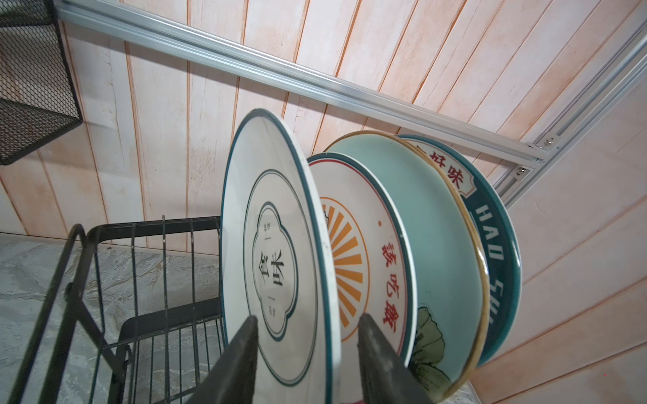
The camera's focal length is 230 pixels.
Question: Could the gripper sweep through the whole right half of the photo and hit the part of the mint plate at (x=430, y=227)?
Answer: Yes.

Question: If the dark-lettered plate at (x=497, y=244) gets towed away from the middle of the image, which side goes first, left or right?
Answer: Right.

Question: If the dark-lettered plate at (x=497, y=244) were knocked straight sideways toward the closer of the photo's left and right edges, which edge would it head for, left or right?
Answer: Right.

